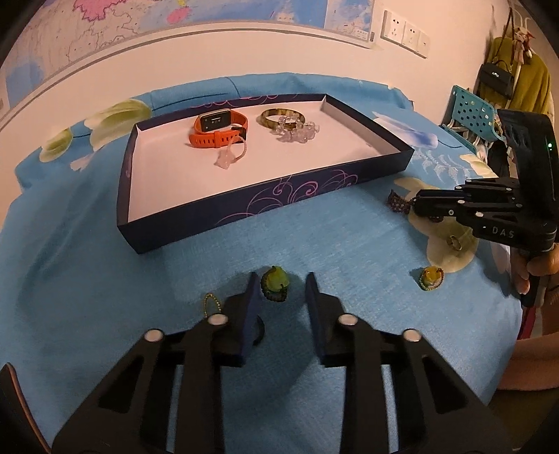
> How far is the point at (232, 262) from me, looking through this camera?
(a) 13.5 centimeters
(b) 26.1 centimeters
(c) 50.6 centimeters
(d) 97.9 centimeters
a
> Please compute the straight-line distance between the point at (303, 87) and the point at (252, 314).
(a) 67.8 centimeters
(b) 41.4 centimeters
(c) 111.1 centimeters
b
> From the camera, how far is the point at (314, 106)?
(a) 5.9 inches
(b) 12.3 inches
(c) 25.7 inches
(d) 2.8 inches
b
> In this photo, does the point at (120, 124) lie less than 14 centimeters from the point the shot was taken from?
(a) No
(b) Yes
a
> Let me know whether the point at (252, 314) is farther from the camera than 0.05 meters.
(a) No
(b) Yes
b
